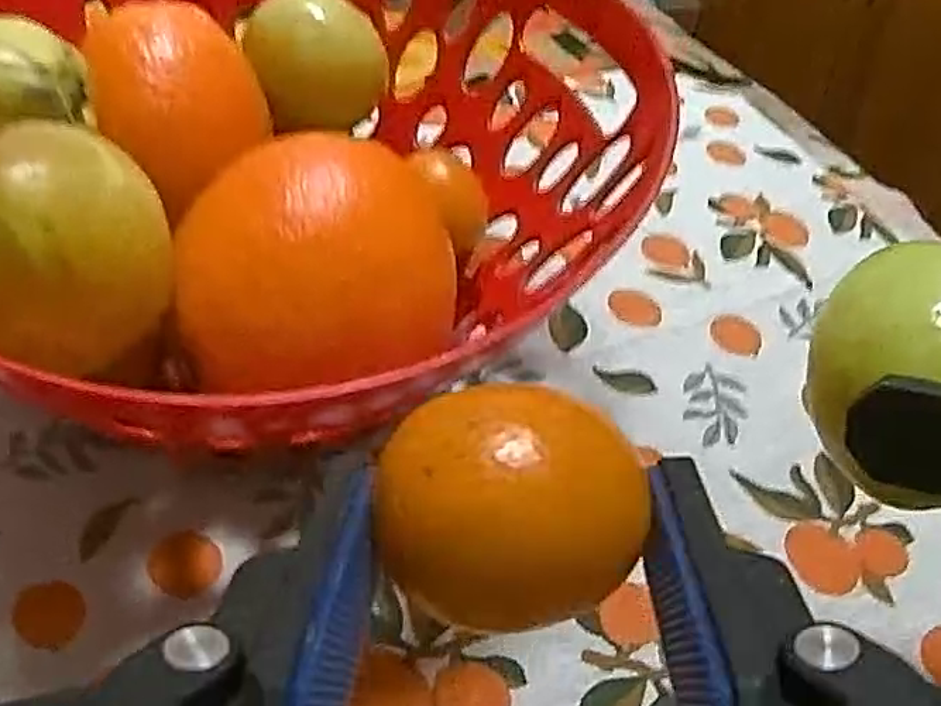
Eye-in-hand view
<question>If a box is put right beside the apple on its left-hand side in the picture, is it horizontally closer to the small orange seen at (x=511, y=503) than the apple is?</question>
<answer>Yes.</answer>
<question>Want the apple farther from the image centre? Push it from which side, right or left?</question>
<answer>Left.</answer>
